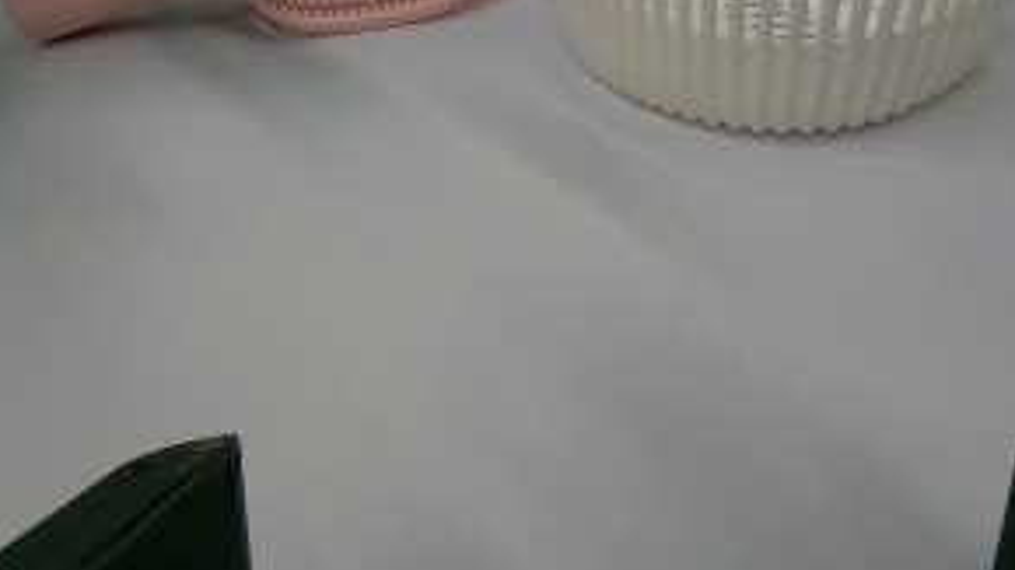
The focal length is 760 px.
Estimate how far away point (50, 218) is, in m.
0.261
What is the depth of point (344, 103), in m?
0.278
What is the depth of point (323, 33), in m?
0.313
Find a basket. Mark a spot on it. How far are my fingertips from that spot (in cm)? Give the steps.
Where the fingertips would meet: pixel (601, 446), depth ~ 11.2 cm
Basket: pixel (778, 43), depth ~ 20.5 cm
Forward = object depth - fingertip depth = 20.5 - 11.2 = 9.3 cm
Right of the fingertips ~ 5.5 cm
Down from the fingertips ~ -10.4 cm
Straight-line distance = sqrt(forward**2 + right**2 + down**2) = sqrt(9.3**2 + 5.5**2 + (-10.4)**2) = 15.0 cm
